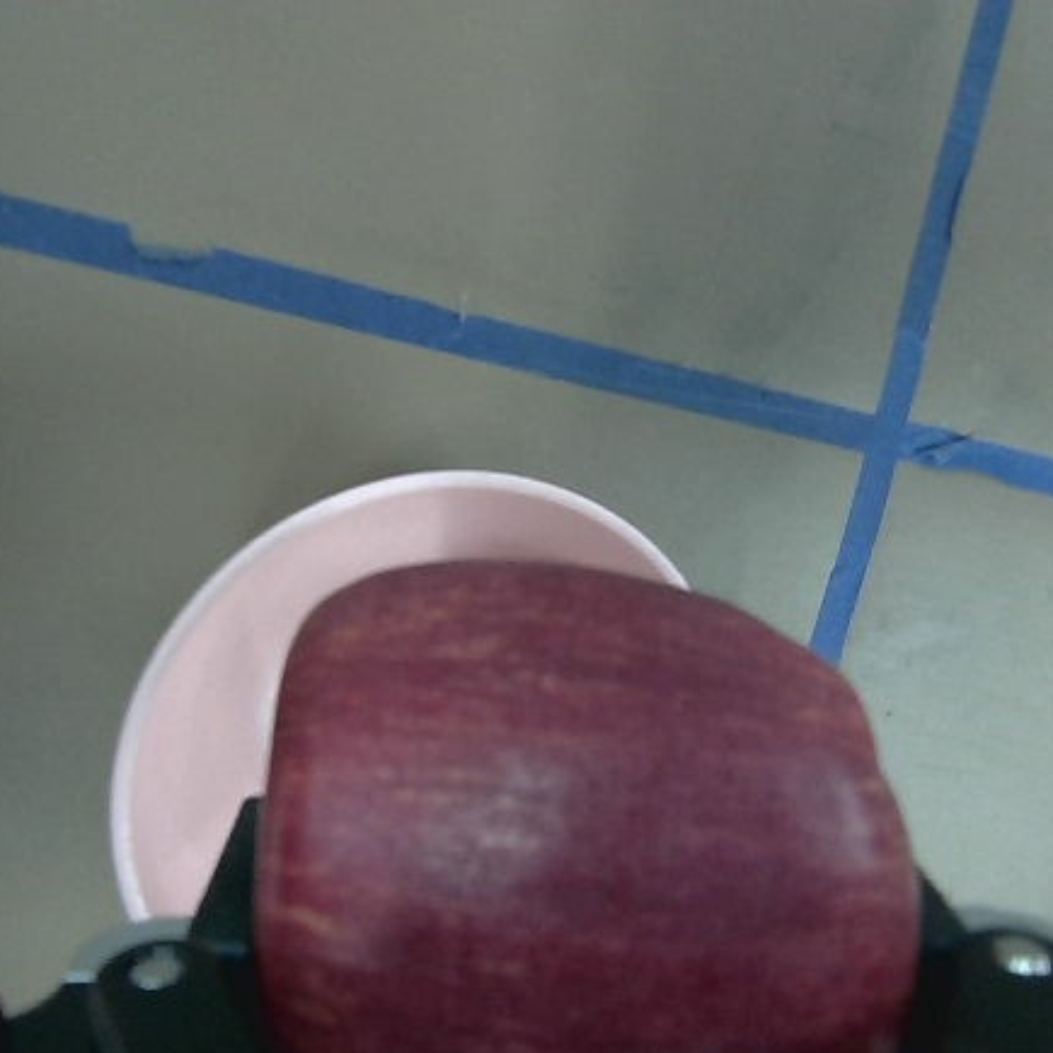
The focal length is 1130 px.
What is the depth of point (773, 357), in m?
0.276
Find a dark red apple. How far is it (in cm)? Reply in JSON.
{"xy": [584, 889], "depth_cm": 10.9}
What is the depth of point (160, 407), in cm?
23.8
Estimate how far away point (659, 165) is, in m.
0.259
